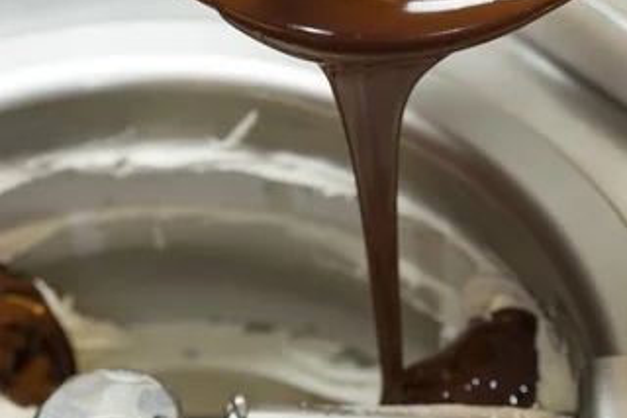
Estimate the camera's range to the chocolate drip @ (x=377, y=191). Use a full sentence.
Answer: The estimated depth of the chocolate drip @ (x=377, y=191) from the camera is 68.4 cm.
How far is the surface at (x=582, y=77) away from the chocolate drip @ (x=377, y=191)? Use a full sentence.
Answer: From the surface at (x=582, y=77) to the chocolate drip @ (x=377, y=191) it is 11.5 cm.
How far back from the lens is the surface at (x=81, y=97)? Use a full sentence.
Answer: The surface at (x=81, y=97) appears at a camera distance of 77.7 cm.
